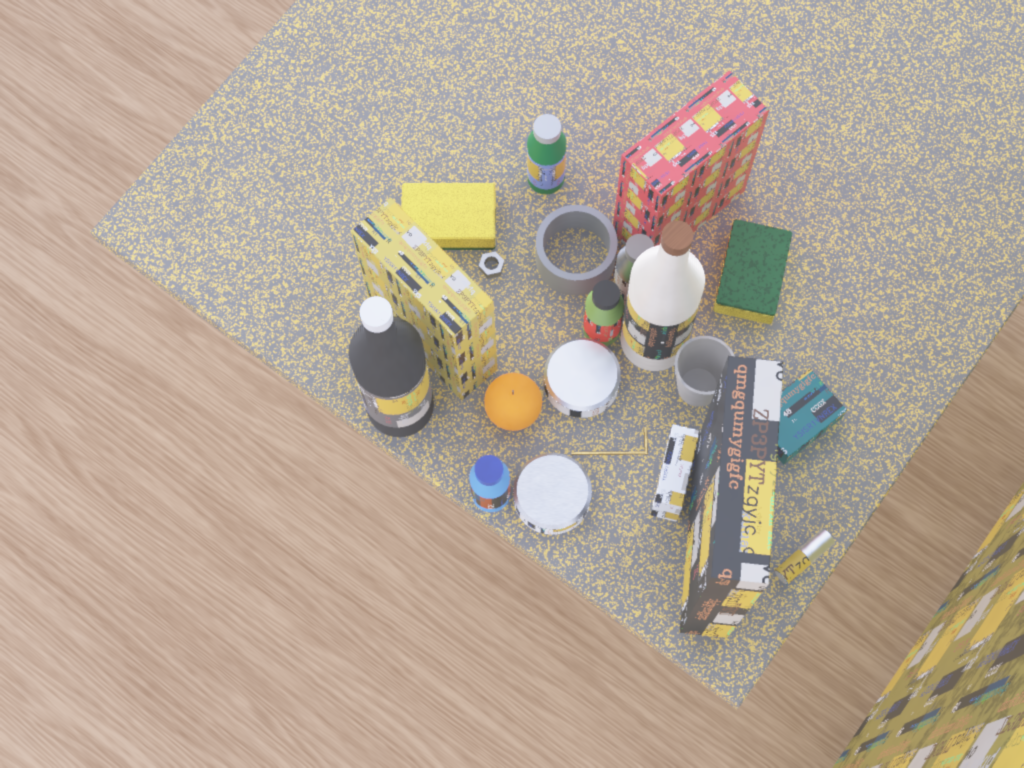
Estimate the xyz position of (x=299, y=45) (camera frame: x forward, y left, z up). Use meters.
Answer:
(1.937, 0.256, 0.408)

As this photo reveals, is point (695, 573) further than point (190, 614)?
No

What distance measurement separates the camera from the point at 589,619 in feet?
8.144

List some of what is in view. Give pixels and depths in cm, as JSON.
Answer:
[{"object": "hex key", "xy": [620, 452], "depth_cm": 177.5}, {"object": "nut", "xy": [491, 257], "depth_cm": 184.0}]

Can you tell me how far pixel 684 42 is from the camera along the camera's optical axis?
1.933m

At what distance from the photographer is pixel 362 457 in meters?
2.565

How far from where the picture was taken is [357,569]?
2.510 m

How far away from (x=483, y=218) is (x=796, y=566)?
0.522m

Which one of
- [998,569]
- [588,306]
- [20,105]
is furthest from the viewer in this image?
[20,105]

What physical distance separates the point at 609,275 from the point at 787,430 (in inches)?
10.63

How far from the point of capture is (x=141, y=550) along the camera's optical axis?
8.276 feet

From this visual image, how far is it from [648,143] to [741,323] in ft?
0.874

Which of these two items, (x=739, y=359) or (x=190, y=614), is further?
(x=190, y=614)

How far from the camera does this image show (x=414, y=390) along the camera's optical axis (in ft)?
5.430

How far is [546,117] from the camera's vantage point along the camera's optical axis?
1759mm

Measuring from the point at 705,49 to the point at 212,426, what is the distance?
1076 millimetres

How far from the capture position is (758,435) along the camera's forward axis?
4.781ft

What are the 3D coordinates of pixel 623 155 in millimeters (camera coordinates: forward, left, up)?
(1664, -116, 237)
